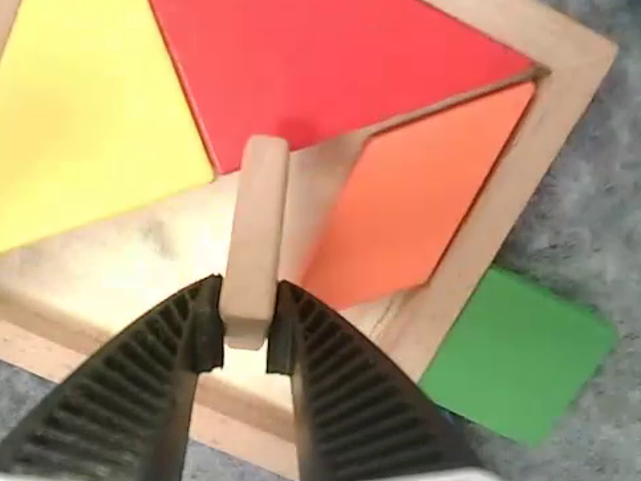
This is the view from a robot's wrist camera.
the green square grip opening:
3.3 centimetres.
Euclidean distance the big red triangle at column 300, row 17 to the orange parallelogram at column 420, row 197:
4.5 centimetres.
